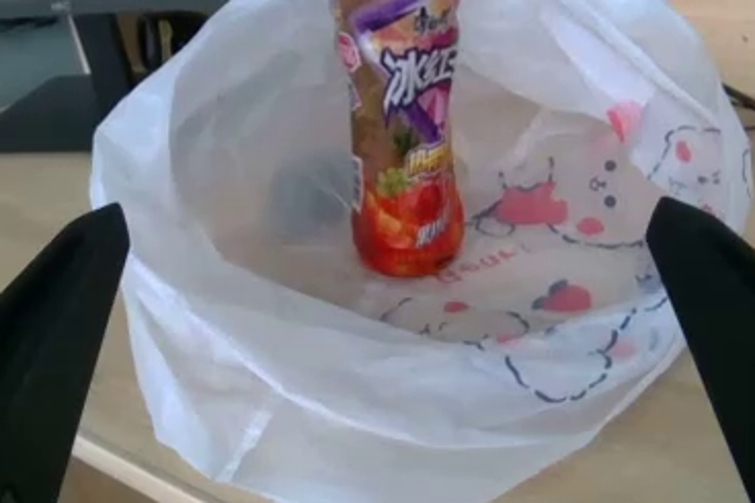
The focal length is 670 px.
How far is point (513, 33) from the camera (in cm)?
39.0
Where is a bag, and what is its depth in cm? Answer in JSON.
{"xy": [368, 395], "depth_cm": 27.2}
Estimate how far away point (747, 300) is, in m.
0.094
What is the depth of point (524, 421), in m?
0.261
